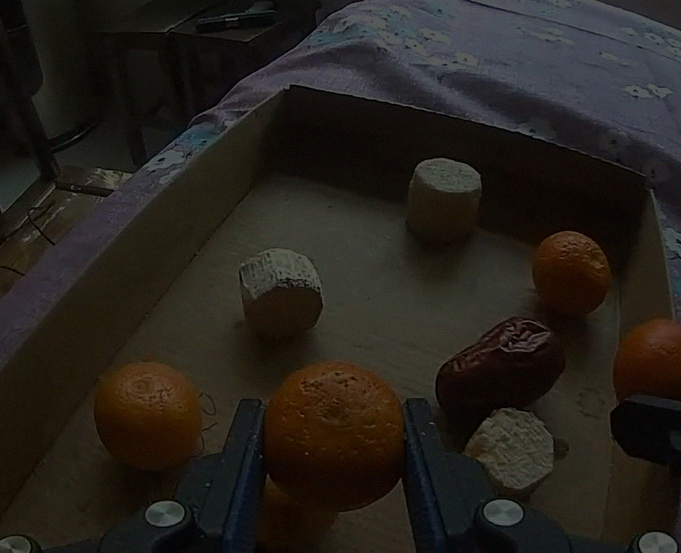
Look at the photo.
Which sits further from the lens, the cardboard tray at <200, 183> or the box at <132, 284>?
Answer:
The cardboard tray.
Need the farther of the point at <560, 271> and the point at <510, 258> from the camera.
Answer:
The point at <510, 258>.
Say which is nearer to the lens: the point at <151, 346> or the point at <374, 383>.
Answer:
The point at <374, 383>.
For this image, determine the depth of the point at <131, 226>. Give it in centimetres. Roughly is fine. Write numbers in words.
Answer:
Nineteen centimetres.
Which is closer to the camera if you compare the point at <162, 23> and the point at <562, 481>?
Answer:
The point at <562, 481>.
